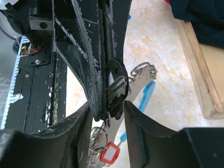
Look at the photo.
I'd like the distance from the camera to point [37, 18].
11.4 cm.

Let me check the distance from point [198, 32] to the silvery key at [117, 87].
40.7 cm.

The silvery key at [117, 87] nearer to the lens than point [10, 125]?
Yep.

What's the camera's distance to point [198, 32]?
38.0 cm.

